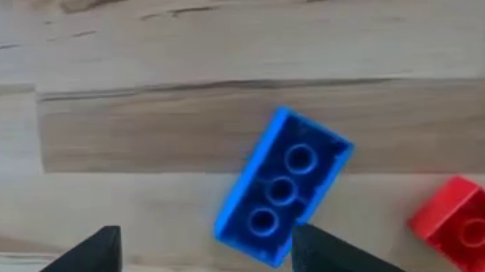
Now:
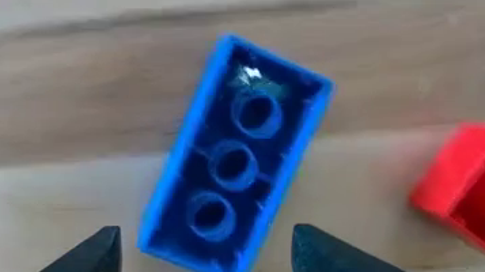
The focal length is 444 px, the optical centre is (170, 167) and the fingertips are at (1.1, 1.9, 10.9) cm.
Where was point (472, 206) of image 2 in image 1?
[447, 236]
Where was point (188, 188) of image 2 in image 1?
[249, 203]
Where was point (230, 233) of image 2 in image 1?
[275, 233]
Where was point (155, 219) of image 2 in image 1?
[225, 220]
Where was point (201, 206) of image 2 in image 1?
[257, 214]
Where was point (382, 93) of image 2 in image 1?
[396, 147]
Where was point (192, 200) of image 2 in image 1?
[251, 210]
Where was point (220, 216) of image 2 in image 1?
[270, 223]
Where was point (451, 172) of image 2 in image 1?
[436, 210]
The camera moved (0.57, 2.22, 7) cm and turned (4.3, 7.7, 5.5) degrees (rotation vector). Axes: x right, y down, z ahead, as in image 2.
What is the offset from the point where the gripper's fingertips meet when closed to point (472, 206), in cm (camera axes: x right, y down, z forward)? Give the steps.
Match in image 1: (447, 236)
Lens distortion: small
With the camera's turn undone = (447, 236) rotated by (-4.3, -7.7, -5.5) degrees = (379, 242)
Disparity in x = 379 − 472 = -93 px
Pixels from centre = 379 − 170 = 209 px
Depth = (focal length × move right − pixels from centre × move ahead) / disparity = (444 × 0.57 − 209 × 7) / (-93) = (253.08 − 1463) / (-93) = -1209.92 / (-93) = 13.0 cm
Right of the camera = (x − centre x) × depth / focal length = (472 − 170) × 13.0 / 444 = 8.8 cm
Down from the camera = (y − centre y) × depth / focal length = (206 − 167) × 13.0 / 444 = 1.1 cm
Offset = (right, down, depth) − fingertips = (8.8, 1.1, 13.0) − (1.1, 1.9, 10.9) = (7.7, -0.8, 2.1) cm
Between the fingers? no
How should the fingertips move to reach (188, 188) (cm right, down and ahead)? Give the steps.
Match in image 1: (249, 203)
Lens distortion: small
With the camera's turn undone = (249, 203) rotated by (-4.3, -7.7, -5.5) degrees = (194, 231)
Disparity in y = 231 − 188 = 43 px
Pixels from centre = 231 − 167 = 64 px
Depth = (focal length × move down − pixels from centre × move ahead) / disparity = (444 × 2.22 − 64 × 7) / 43 = (985.68 − 448) / 43 = 537.68 / 43 = 12.5 cm
Right of the camera = (x − centre x) × depth / focal length = (188 − 170) × 12.5 / 444 = 0.5 cm
Down from the camera = (y − centre y) × depth / focal length = (188 − 167) × 12.5 / 444 = 0.6 cm
Offset = (right, down, depth) − fingertips = (0.5, 0.6, 12.5) − (1.1, 1.9, 10.9) = (-0.6, -1.3, 1.6) cm
Between the fingers? no
